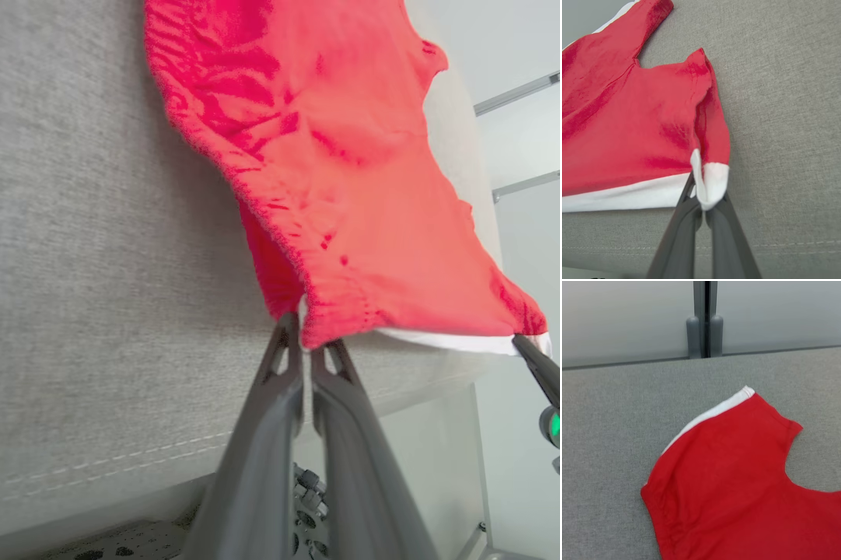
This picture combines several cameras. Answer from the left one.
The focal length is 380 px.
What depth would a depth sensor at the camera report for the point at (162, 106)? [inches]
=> 5.7in
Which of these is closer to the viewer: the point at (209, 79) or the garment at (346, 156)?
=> The point at (209, 79)
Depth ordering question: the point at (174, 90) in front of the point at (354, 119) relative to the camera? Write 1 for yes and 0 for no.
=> 1
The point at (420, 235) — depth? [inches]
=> 10.4in
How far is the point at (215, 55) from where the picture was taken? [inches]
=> 5.9in
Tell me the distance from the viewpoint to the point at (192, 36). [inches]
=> 5.8in
